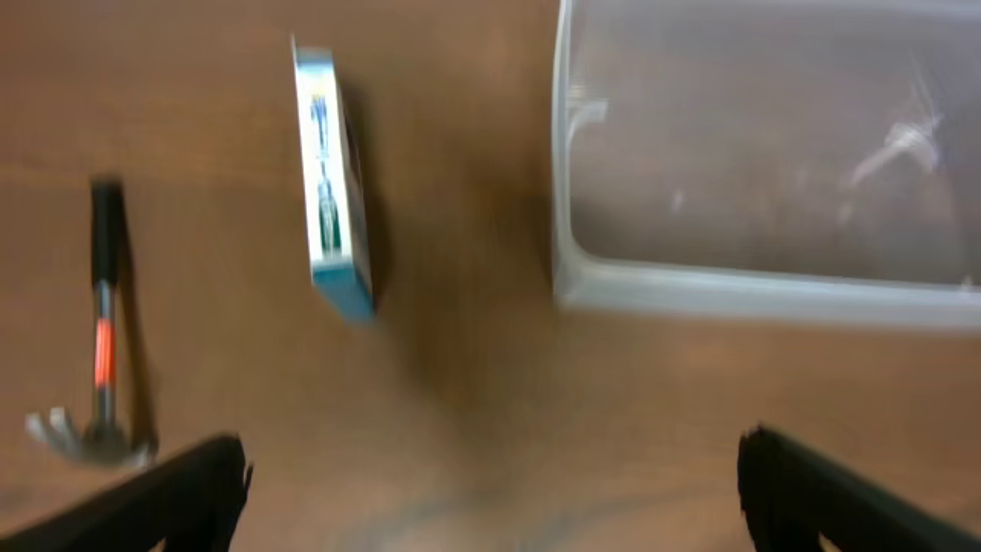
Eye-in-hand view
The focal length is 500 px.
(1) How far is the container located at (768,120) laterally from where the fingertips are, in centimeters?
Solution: Probably 20.5 centimeters to the right.
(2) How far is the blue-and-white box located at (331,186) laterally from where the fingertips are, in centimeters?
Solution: Probably 8.2 centimeters to the left.
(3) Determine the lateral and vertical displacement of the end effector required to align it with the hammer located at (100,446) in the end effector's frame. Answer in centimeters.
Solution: Move the gripper 19.5 centimeters to the left and 11.1 centimeters down.
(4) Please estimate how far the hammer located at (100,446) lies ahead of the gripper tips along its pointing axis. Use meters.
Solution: 0.111 meters or so.
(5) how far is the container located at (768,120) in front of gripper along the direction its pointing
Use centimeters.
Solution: 31.3 centimeters along the approach axis.
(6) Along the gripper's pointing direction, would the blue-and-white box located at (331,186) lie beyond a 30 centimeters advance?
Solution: No.
